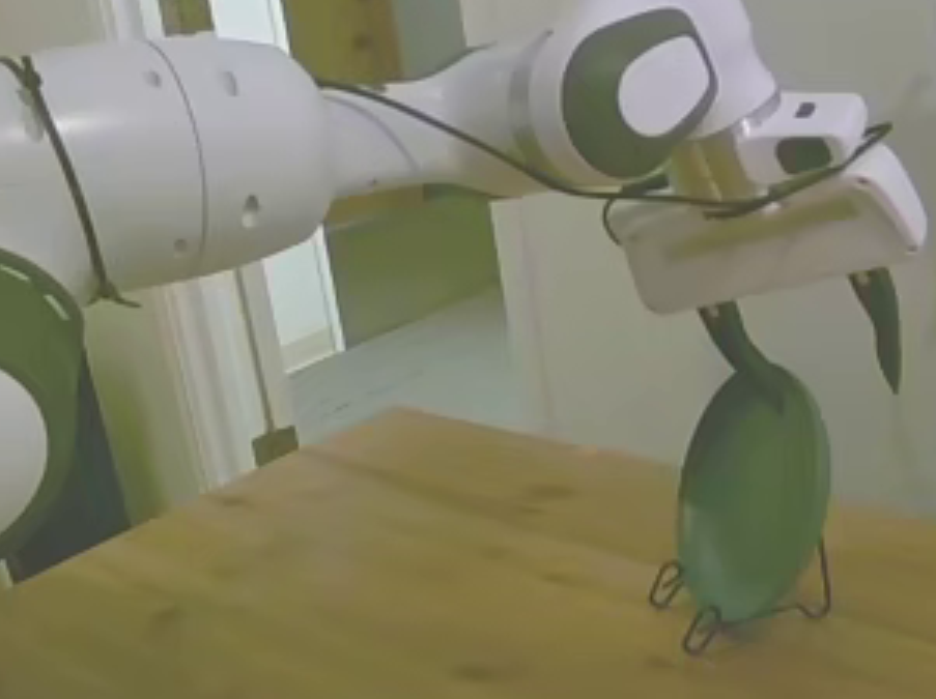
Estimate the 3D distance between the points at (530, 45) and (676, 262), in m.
0.20
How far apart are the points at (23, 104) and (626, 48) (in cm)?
30.8
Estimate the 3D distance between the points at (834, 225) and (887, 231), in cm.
3.2
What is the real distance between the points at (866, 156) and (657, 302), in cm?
18.3
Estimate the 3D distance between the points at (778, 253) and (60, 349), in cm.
46.8
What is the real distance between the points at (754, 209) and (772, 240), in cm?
3.1
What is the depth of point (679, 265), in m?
0.82
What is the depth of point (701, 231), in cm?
80.2
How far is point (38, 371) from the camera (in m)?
0.43
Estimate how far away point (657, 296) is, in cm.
83.8
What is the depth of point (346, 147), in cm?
67.7
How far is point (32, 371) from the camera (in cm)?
42.6
